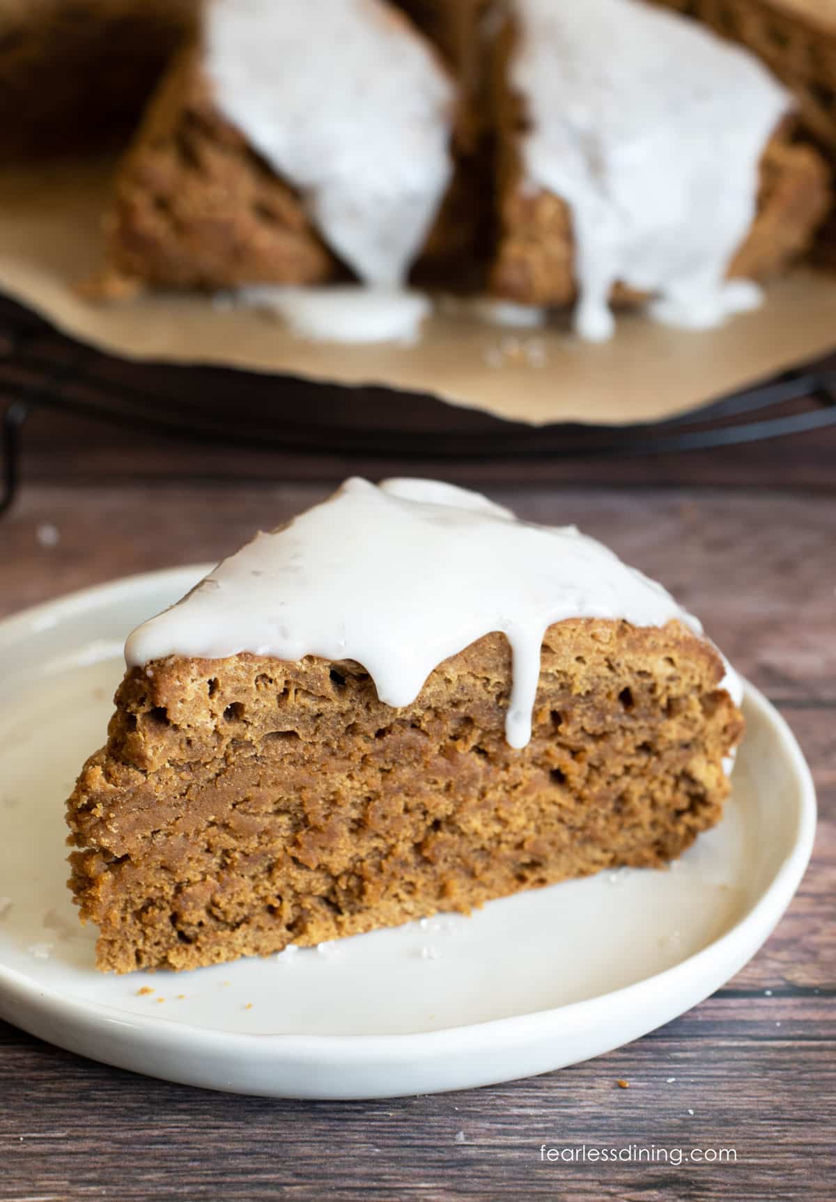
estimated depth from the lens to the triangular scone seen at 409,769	33 centimetres
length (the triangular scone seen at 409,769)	10 centimetres
